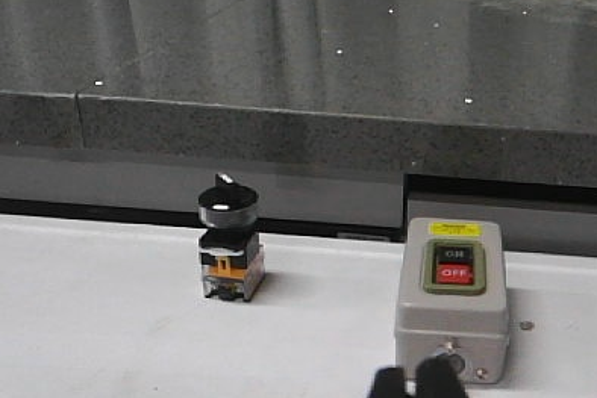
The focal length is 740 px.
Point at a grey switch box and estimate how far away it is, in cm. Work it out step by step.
Location: (450, 309)
Opposite edges: (397, 300), (506, 300)
Span in the image = 506 - 397 = 109 px
Physical span ≈ 5.6 cm
Depth = focal length * physical span / span in the image = 740 * 5.6 / 109 = 38.0 cm
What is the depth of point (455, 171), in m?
0.50
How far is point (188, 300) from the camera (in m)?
0.46
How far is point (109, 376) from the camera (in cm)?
39.3
